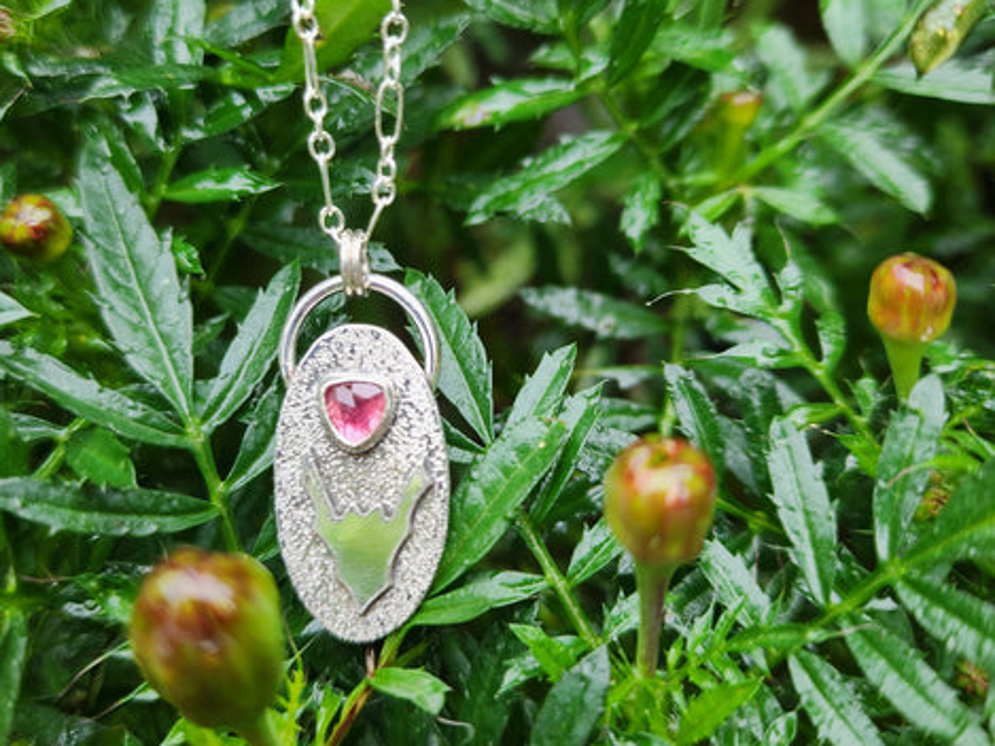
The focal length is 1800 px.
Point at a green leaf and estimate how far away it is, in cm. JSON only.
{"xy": [136, 282], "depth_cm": 17.6}
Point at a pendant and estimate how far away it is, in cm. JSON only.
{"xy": [359, 467], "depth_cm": 17.9}
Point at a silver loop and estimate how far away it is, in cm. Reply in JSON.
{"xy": [376, 287], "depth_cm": 18.6}
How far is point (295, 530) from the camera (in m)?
0.178
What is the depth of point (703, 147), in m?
0.213
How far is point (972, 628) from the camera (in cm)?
15.6
